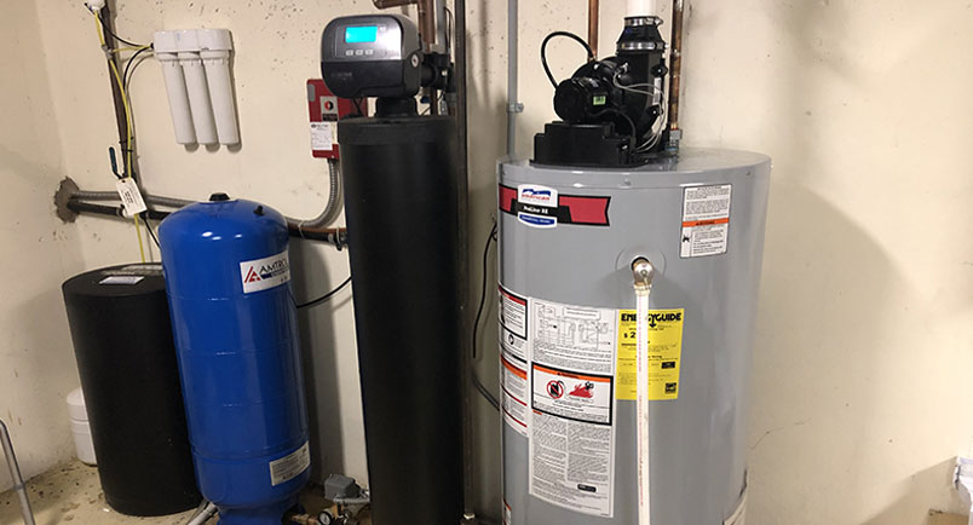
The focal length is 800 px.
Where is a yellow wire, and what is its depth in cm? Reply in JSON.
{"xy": [126, 122], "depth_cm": 227.4}
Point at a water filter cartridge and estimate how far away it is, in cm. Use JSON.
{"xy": [219, 81], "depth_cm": 205.6}
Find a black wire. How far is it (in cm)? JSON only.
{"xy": [477, 324], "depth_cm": 193.2}
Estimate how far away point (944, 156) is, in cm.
148.2
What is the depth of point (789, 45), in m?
1.536
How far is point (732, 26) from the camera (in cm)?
156.3
